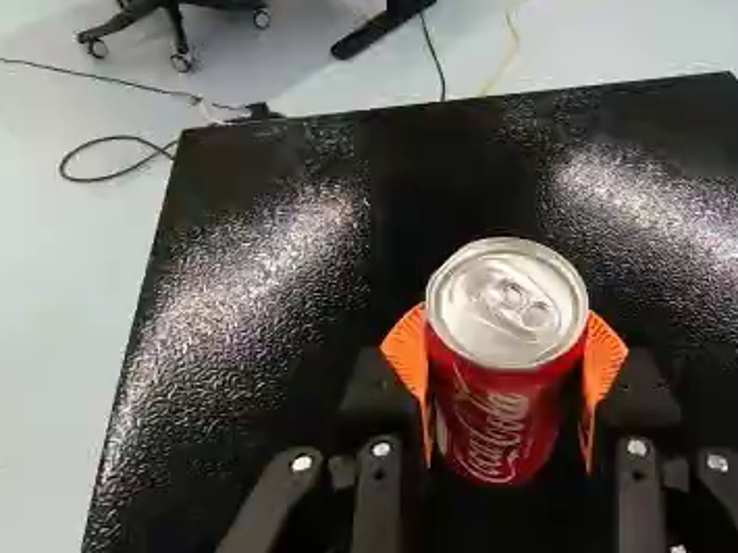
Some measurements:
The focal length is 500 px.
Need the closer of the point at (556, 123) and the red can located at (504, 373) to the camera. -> The red can located at (504, 373)
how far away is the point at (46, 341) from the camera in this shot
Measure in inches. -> 52.6 inches
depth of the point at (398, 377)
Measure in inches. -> 6.1 inches
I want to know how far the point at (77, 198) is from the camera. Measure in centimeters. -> 161.9 centimeters
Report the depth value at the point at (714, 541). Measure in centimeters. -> 10.1 centimeters
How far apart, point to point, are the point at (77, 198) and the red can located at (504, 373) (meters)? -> 1.697 meters
